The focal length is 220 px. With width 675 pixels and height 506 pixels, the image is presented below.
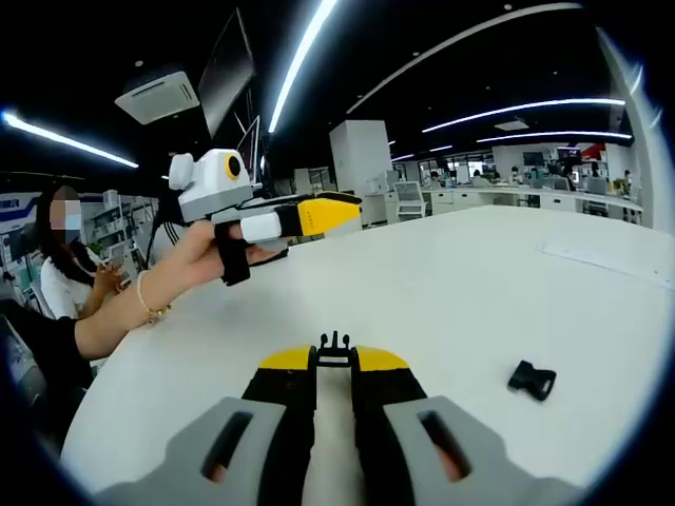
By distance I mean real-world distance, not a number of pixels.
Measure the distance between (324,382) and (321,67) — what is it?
142.01 inches

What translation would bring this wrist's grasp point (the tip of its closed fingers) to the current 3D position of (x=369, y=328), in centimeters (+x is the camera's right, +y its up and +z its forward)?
(1.6, -0.8, 4.6)

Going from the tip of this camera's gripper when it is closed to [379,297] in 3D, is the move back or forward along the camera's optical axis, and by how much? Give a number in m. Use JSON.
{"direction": "forward", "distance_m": 0.094}

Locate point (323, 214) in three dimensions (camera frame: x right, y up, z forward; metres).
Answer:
(-0.011, 0.030, 0.179)

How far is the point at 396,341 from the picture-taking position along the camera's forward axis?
15.1 cm

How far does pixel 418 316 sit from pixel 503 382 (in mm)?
98

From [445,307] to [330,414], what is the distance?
135 millimetres

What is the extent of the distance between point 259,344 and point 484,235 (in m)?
0.425

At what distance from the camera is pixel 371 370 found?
0.275 ft

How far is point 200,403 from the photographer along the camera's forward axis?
0.101 m

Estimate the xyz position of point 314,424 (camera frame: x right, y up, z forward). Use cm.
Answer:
(-1.1, -9.1, 9.1)

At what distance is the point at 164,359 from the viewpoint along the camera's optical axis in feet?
0.467

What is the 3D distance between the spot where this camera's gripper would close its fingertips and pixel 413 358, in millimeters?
43

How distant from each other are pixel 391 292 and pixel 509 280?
0.138 metres

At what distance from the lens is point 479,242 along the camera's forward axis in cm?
33.3

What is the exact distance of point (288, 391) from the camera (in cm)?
6.8

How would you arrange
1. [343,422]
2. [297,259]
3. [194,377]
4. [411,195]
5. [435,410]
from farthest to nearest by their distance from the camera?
[411,195] → [297,259] → [194,377] → [343,422] → [435,410]

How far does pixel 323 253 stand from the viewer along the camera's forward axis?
430mm

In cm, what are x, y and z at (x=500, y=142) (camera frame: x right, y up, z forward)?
(400.5, 265.5, 383.4)

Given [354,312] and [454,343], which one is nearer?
[454,343]

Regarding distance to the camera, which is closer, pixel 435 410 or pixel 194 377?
pixel 435 410

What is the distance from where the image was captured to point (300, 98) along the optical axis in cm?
332.3

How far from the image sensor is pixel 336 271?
1.049ft

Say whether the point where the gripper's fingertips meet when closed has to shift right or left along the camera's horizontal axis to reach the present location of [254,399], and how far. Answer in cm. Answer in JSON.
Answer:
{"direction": "left", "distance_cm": 3.9}

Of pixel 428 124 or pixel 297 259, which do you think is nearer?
pixel 297 259

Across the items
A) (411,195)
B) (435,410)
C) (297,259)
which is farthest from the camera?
(411,195)

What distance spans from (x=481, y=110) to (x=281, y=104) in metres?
4.104
